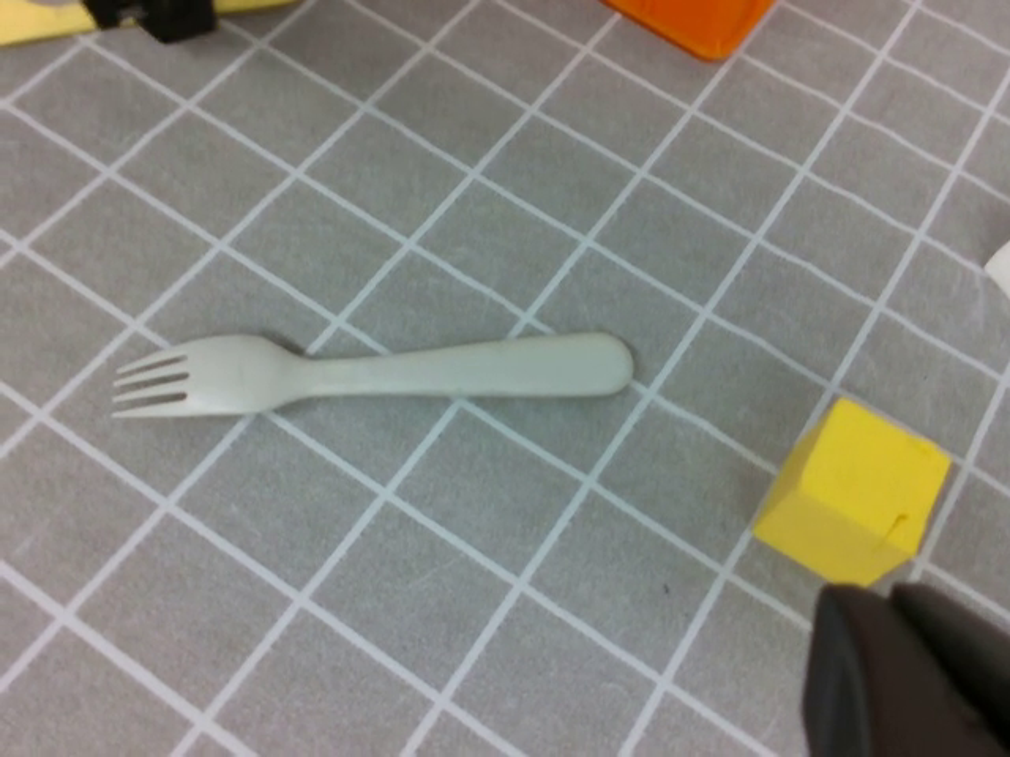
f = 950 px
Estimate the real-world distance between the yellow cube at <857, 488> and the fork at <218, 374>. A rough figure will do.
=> 181 mm
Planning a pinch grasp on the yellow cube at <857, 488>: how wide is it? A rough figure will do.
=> 41 mm
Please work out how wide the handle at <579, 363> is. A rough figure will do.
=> 16 mm
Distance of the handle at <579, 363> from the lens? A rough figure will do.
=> 299 mm
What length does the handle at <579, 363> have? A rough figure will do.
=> 101 mm
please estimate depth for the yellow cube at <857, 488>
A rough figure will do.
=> 259 mm
